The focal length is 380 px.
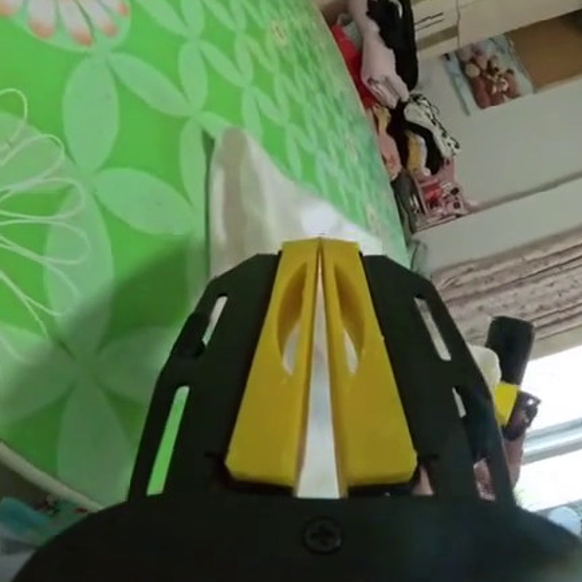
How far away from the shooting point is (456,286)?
2095mm

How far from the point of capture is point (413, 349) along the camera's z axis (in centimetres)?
8.4

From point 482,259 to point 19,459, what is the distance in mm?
2381

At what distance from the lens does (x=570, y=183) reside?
1.866m

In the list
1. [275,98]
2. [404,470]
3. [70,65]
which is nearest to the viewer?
[404,470]

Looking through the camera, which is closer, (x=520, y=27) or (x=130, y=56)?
(x=130, y=56)

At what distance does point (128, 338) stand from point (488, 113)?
2.644 meters

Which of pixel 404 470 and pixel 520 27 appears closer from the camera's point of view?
pixel 404 470

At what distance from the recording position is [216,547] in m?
0.050

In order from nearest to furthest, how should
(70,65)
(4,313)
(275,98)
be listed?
(4,313) → (70,65) → (275,98)

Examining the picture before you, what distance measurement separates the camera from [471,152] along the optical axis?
2.178 meters

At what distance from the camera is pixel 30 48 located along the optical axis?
123mm

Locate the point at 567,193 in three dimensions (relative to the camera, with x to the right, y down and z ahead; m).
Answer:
(1.700, -0.554, 1.873)

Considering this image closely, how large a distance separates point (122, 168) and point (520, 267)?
2.229m

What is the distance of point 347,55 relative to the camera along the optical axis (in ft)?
4.193

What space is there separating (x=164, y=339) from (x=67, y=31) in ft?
0.542

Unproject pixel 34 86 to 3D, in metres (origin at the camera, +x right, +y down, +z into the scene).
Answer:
(-0.114, -0.085, 0.126)

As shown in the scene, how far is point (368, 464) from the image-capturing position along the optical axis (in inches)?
2.57

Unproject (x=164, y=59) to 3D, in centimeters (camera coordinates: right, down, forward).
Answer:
(-8.7, -15.2, 21.3)

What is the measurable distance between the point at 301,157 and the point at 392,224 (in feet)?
1.778

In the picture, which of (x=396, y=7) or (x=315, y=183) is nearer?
(x=315, y=183)

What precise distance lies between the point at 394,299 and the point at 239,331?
0.134 feet

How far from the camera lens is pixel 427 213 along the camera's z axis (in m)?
2.279
